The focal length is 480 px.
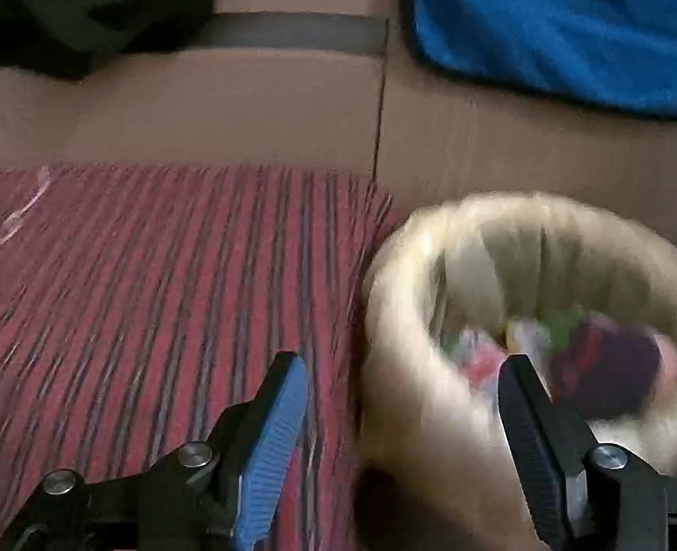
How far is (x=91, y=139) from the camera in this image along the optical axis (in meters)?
0.36

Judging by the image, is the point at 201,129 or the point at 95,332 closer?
the point at 95,332

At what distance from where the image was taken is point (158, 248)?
291 mm

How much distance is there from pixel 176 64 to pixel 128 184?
9.9 centimetres

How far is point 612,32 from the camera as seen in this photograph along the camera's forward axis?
25.9 cm

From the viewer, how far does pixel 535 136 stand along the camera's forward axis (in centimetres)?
33.0

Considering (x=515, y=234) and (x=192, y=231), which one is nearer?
(x=192, y=231)

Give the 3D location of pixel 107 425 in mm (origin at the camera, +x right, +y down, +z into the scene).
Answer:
(-108, 70, 195)

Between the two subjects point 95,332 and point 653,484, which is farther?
point 95,332

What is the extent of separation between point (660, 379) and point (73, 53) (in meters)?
0.42

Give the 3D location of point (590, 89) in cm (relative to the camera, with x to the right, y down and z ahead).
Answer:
(17.9, -13.2, 28.7)

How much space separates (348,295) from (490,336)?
0.16m

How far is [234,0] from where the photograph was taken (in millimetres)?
282

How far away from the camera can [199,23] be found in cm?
28.9

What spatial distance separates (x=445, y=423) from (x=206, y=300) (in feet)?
0.47

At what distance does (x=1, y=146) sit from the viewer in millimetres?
361

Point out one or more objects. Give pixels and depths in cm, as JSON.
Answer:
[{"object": "plaid cloth", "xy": [90, 304], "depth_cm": 25.2}]

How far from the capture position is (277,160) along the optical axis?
361mm
